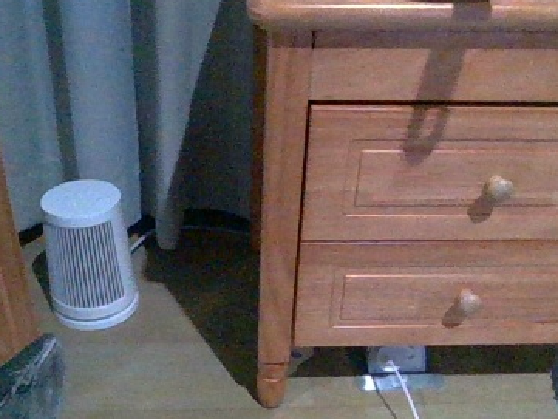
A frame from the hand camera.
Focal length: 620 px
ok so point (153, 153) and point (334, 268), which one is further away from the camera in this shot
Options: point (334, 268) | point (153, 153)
point (153, 153)
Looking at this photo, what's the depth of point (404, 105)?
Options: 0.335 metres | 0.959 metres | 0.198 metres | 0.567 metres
0.567 metres
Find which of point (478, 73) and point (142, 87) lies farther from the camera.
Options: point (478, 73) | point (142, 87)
point (142, 87)
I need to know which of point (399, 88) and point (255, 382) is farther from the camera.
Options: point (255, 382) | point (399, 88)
point (255, 382)
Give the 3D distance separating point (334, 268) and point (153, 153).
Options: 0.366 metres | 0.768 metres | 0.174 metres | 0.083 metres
0.366 metres
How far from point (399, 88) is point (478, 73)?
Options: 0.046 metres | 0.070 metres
0.070 metres
